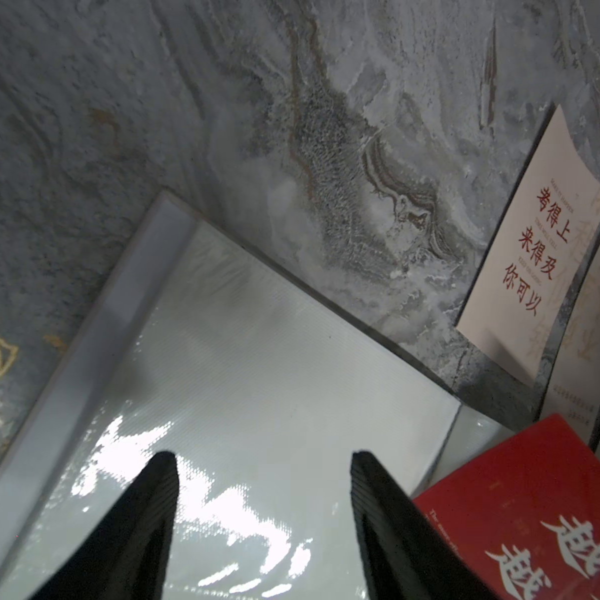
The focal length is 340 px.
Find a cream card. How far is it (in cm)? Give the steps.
Pixel: (552, 217)
Opposite edges: (492, 359), (577, 155)
Size in the image = √((577 − 492)² + (359 − 155)²) = 221 px
True size ≈ 14.1 cm
Depth = focal length × true size / size in the image = 340 × 14.1 / 221 = 21.7 cm
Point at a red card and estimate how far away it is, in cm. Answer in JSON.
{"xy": [532, 513], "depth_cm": 16.2}
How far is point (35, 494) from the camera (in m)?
0.10
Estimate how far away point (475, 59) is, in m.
0.17
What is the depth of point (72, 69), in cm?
9.9
